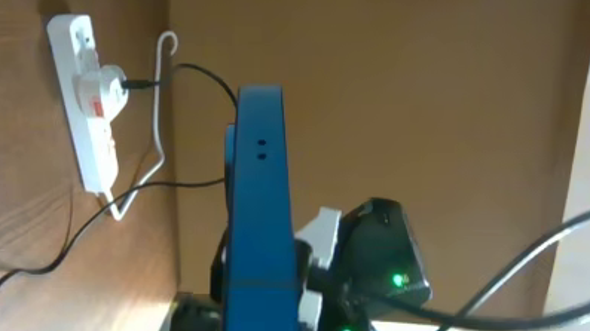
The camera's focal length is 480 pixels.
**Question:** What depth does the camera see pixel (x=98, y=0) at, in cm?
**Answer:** 60.0 cm

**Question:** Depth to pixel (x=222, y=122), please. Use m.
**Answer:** 0.978 m

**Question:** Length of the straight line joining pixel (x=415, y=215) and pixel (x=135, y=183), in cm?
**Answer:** 56.6 cm

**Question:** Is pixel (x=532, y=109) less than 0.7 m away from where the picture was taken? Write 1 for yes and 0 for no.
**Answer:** 0

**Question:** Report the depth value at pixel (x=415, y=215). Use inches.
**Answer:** 39.7 in

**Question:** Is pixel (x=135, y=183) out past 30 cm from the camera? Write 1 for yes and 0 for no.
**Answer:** 1

